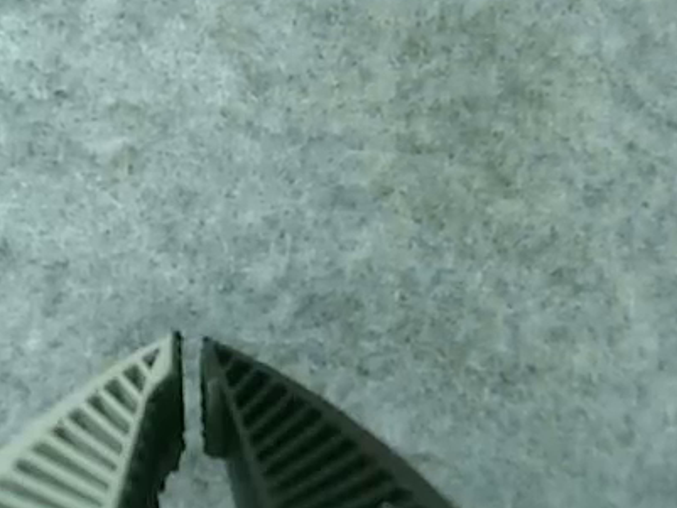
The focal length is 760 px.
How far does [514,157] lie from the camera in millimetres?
172

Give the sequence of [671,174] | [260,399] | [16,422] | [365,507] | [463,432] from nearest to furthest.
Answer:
[365,507] < [260,399] < [16,422] < [463,432] < [671,174]

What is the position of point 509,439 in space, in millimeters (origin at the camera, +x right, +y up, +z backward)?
(35, -39, -165)

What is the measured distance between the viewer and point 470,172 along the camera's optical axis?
16.8 centimetres

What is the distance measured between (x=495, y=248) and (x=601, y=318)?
29 mm

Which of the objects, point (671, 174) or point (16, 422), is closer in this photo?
point (16, 422)

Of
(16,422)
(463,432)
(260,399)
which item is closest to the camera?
(260,399)

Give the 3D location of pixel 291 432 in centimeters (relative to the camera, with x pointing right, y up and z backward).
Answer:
(-0.6, -2.4, -10.4)

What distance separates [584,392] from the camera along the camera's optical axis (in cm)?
17.1

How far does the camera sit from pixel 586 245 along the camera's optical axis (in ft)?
0.57

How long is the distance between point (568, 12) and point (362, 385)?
0.10 m

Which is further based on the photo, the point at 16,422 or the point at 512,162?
the point at 512,162

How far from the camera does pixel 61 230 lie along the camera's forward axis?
5.55 inches

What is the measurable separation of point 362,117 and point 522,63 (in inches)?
1.60

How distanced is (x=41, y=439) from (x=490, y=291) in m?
0.10

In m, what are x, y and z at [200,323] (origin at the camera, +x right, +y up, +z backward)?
(-0.027, -0.014, -0.147)

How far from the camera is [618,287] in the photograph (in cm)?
17.6

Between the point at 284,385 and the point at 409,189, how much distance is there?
0.06 m

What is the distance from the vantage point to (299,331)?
0.15 meters

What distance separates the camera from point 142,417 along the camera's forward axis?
0.336 ft

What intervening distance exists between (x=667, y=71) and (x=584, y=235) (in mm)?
46

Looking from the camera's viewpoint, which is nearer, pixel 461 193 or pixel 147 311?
pixel 147 311

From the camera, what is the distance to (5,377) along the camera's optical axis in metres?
0.14
